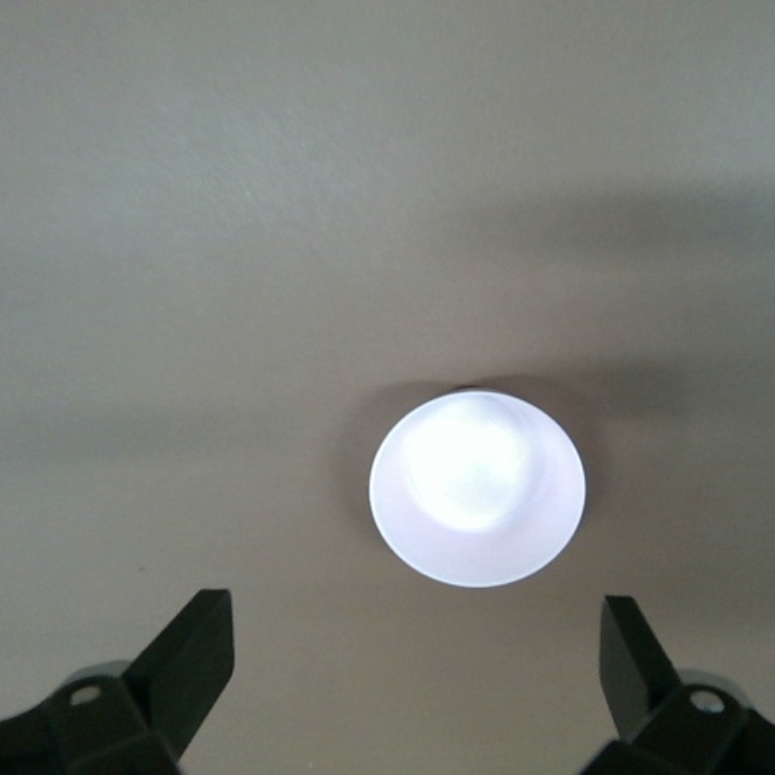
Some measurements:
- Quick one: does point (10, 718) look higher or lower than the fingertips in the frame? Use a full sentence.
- Point (10, 718) is lower in the frame.
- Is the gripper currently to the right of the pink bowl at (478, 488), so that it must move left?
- no
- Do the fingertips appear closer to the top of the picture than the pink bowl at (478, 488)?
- No.
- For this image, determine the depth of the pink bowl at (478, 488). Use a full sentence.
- Relative to the camera, the pink bowl at (478, 488) sits at a depth of 38.4 cm.
